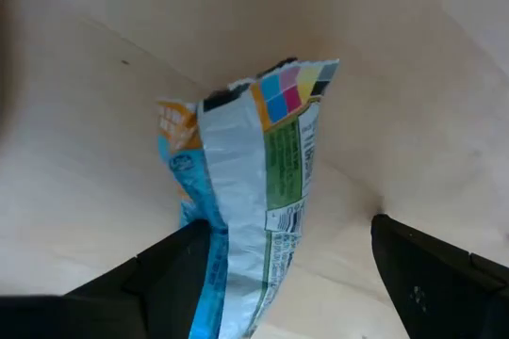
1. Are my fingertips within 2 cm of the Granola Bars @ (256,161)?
No
